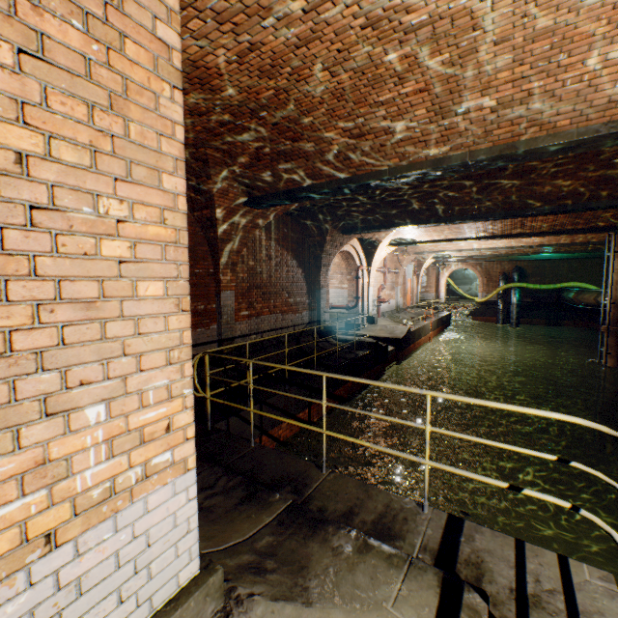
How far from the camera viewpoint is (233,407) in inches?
240

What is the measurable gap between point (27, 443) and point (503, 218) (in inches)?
423

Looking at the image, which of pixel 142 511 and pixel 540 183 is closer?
pixel 142 511

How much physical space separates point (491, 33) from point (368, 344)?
945cm

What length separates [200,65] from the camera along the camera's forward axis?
3221 millimetres

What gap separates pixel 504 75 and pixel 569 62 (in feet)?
1.87

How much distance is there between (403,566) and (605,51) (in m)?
5.13

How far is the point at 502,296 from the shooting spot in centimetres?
2772

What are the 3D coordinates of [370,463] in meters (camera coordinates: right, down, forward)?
(2.28, 5.76, 11.48)

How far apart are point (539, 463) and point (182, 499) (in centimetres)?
1641

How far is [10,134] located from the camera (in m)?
1.10

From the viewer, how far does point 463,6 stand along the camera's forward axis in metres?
2.62

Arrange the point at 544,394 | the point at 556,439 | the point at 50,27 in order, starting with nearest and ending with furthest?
the point at 50,27
the point at 556,439
the point at 544,394

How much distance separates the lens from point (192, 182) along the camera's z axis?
6453 mm

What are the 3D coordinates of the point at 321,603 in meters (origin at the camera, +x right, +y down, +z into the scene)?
(0.08, 2.00, 2.10)

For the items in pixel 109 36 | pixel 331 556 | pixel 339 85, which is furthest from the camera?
pixel 339 85

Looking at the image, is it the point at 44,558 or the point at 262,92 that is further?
the point at 262,92

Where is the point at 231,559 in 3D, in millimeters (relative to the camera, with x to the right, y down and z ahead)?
(-595, 1920, 2367)

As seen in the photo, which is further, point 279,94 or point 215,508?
point 279,94

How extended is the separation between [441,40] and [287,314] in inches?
336

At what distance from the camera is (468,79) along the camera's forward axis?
3.49 m

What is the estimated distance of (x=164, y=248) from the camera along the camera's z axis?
160 centimetres

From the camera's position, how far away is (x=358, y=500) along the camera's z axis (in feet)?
11.4
